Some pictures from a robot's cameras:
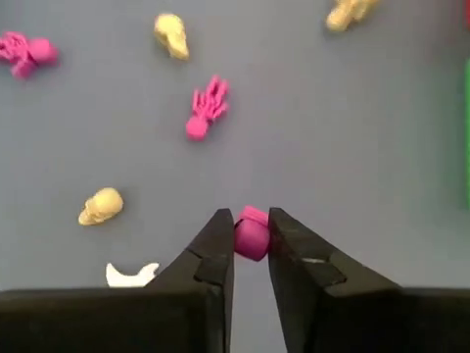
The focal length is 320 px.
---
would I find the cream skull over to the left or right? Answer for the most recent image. left
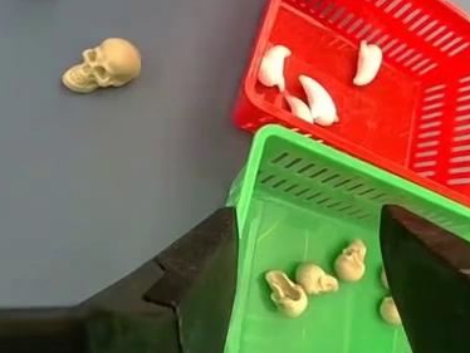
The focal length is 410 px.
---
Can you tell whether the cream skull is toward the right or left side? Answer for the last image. left
